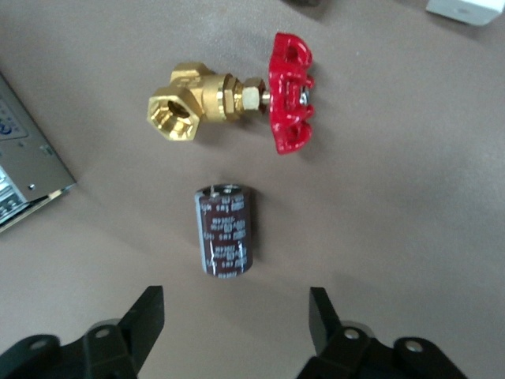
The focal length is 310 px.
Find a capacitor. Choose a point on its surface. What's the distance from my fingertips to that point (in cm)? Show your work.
Where the fingertips would meet: pixel (235, 308), depth ~ 16.4 cm
Capacitor: pixel (225, 230), depth ~ 16.3 cm
Ahead = object depth - fingertip depth = 16.3 - 16.4 = -0.1 cm
Right of the fingertips ~ -0.6 cm
Down from the fingertips ~ -4.2 cm
Total distance = sqrt(ahead**2 + right**2 + down**2) = sqrt((-0.1)**2 + (-0.6)**2 + (-4.2)**2) = 4.2 cm
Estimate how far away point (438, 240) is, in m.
0.173
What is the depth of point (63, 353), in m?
0.105
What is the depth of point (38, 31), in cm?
17.3
